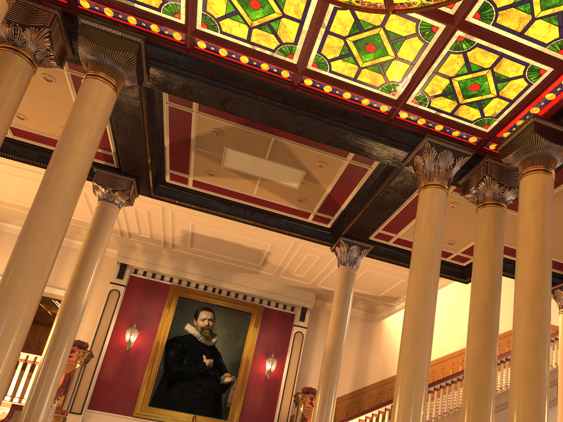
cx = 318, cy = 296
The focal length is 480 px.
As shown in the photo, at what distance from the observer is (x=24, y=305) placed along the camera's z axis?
421cm

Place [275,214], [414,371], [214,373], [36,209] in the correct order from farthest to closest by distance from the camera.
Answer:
[214,373] > [275,214] > [414,371] > [36,209]

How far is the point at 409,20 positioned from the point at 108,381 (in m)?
10.3

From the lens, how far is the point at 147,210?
1000 centimetres

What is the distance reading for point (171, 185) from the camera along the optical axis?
8.52m

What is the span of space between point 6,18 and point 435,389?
9.03 m

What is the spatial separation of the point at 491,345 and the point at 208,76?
452 centimetres

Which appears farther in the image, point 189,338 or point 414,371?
point 189,338

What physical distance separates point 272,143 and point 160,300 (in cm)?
695

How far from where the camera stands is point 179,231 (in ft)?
35.4

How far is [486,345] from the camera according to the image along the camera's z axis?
538 centimetres

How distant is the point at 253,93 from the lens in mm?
5662

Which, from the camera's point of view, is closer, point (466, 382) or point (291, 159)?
point (466, 382)

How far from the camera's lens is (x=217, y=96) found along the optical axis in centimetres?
570

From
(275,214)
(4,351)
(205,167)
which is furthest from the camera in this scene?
(275,214)

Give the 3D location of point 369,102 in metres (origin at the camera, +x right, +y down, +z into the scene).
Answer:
(0.58, -2.35, 5.79)

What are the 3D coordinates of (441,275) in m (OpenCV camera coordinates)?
(2.49, -0.43, 9.77)

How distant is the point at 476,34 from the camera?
4.62 metres

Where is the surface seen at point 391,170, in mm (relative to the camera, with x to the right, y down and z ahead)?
(1004, -1788, 6775)

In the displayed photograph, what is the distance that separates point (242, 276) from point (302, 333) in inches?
89.1

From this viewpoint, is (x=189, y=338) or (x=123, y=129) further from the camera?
(x=189, y=338)

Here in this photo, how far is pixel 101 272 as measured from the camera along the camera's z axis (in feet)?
40.9

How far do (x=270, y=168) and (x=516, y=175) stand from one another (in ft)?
12.0
